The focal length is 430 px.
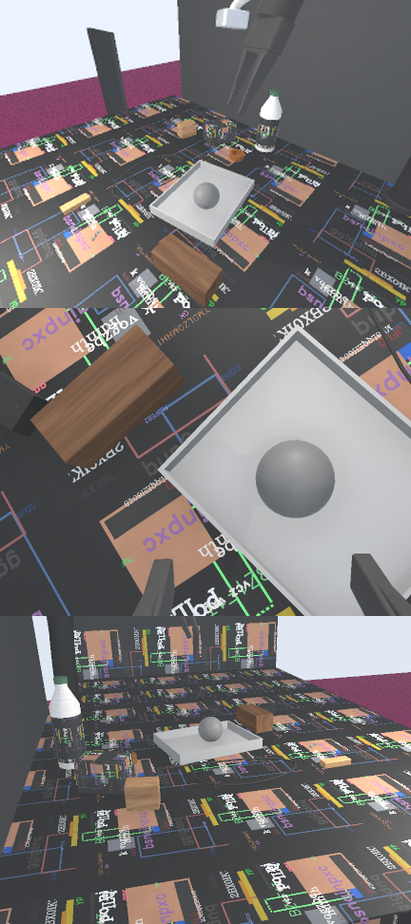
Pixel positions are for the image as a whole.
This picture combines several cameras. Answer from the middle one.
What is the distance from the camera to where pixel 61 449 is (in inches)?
15.18

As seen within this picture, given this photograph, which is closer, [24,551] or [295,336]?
[295,336]

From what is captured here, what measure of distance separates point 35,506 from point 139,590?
0.133 meters

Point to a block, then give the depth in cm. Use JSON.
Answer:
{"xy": [108, 400], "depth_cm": 38.4}

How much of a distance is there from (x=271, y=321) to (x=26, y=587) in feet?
1.160

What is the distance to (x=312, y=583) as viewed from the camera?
0.384 m

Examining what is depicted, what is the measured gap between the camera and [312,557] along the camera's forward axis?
38.7cm

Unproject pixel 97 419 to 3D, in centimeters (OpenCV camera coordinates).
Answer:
(-9.4, -3.7, 38.3)

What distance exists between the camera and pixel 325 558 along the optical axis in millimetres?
385

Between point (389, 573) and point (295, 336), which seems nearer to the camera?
point (389, 573)

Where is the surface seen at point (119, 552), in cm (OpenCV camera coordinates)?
(-8.2, 8.7, 41.9)

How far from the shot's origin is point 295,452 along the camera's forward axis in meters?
0.341

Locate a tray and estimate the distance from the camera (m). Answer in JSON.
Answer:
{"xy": [372, 497], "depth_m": 0.385}

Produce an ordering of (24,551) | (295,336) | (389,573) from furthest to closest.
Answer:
(24,551) → (295,336) → (389,573)

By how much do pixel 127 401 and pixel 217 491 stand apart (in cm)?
11.6

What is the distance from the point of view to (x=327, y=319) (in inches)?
16.26

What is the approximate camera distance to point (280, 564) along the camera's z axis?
1.282ft

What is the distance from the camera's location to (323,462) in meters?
0.341

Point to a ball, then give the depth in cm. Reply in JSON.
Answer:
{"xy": [295, 478], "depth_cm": 33.2}

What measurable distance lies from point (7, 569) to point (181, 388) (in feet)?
0.809
